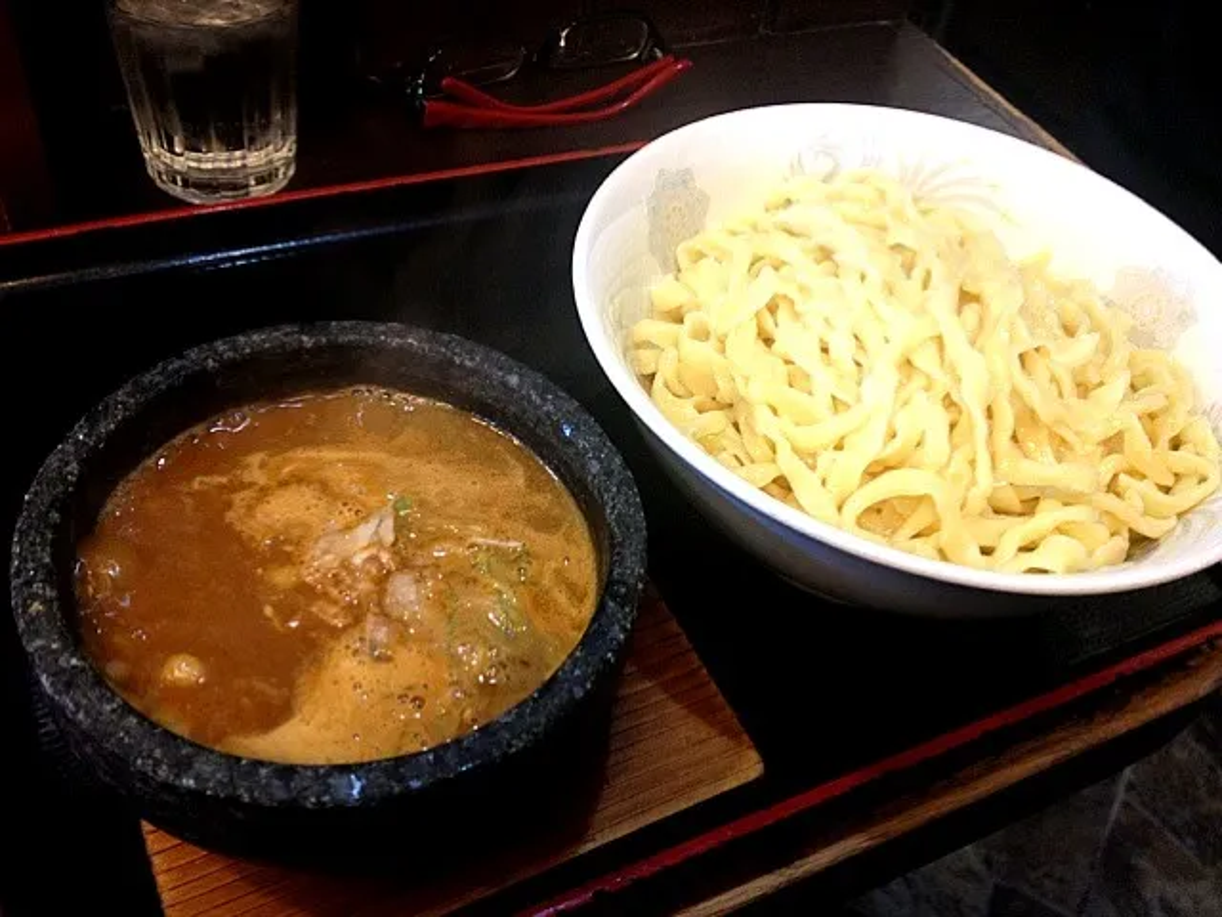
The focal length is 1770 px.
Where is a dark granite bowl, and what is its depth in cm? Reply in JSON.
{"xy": [356, 788], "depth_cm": 47.1}
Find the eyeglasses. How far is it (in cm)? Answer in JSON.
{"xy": [556, 52], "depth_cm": 77.3}
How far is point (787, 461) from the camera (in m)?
0.584
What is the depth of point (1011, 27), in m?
0.909
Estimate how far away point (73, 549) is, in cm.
52.6
